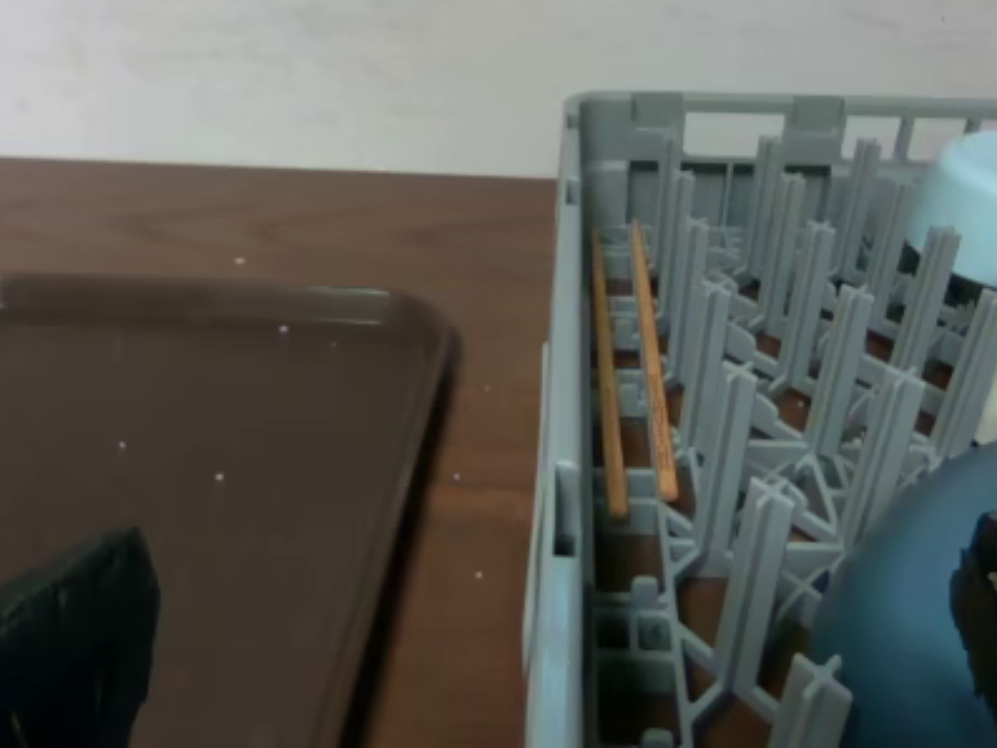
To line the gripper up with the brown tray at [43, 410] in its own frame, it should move 0.233 metres to the left and 0.134 metres down.
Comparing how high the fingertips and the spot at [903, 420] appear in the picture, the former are lower.
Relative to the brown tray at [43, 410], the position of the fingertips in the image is lower.
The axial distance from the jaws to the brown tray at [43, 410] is 0.245 metres.
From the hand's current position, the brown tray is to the left.
